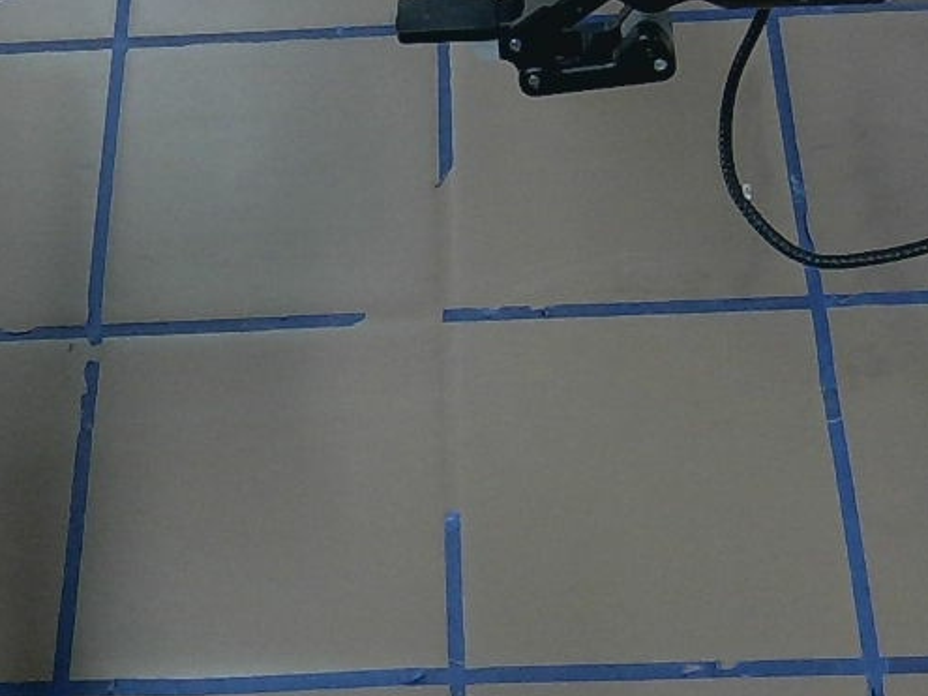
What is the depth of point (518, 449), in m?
0.840
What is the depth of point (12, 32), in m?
1.000
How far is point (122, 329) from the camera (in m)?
0.895
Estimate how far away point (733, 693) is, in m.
0.773
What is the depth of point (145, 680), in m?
0.797
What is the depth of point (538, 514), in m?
0.826
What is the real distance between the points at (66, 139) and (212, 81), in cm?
11.5
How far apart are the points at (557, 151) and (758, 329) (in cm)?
19.1
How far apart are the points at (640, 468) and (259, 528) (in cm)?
24.5
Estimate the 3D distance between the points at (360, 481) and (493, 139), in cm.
27.1
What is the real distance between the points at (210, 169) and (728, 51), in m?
0.388
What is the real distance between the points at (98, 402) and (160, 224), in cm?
13.8
